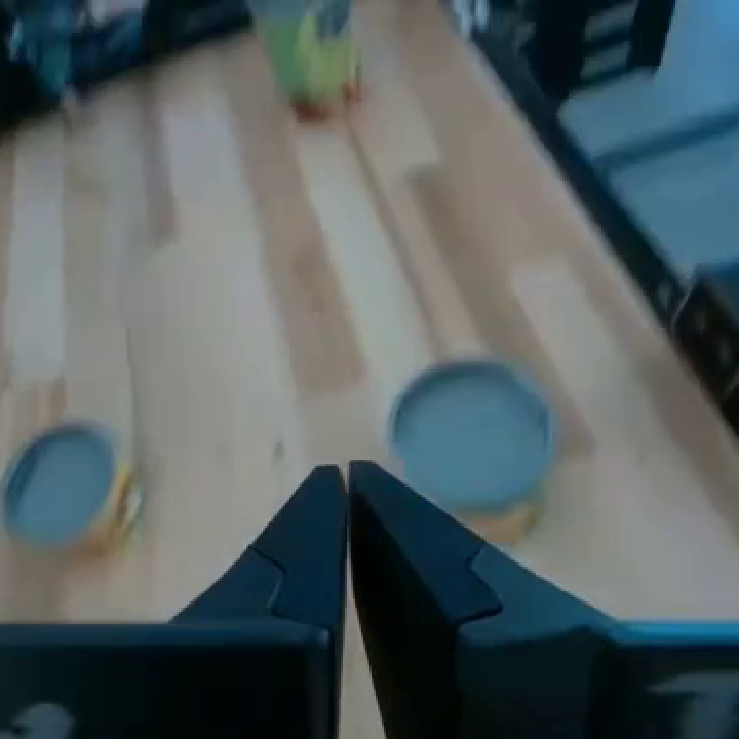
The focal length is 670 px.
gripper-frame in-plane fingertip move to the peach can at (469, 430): right 6.5 cm, then down 5.6 cm
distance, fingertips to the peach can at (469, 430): 17.1 cm
